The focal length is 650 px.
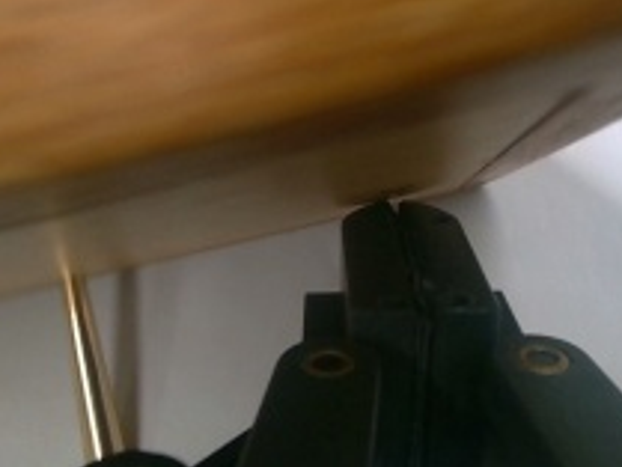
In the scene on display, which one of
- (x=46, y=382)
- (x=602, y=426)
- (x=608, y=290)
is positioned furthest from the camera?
(x=46, y=382)

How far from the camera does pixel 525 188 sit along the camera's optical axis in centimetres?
13.7

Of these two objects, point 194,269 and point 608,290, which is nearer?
point 608,290

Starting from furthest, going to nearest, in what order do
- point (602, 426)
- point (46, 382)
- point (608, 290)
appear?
point (46, 382) → point (608, 290) → point (602, 426)

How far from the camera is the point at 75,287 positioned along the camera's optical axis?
0.153 m

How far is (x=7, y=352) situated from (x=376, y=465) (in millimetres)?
117

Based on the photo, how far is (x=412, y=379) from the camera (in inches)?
2.93

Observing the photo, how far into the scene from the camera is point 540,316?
0.413 feet

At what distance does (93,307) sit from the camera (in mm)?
150

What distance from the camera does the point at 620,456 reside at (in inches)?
2.13

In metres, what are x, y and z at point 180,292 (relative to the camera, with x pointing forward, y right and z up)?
(0.147, -0.029, -0.013)

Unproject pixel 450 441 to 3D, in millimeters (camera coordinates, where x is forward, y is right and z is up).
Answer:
(76, 16, -24)

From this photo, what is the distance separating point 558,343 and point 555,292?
0.194 ft

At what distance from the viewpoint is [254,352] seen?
0.451ft

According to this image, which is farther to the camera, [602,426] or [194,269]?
[194,269]

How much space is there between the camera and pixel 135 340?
0.476ft

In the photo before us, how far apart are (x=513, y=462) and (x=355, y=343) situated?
20 millimetres

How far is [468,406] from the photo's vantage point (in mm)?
74

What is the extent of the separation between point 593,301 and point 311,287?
5.7 cm

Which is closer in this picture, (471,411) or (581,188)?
(471,411)

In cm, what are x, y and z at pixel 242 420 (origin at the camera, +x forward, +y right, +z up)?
(13.1, -1.3, -3.7)

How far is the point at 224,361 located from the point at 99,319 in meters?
0.032

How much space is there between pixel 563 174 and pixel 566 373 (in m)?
0.080
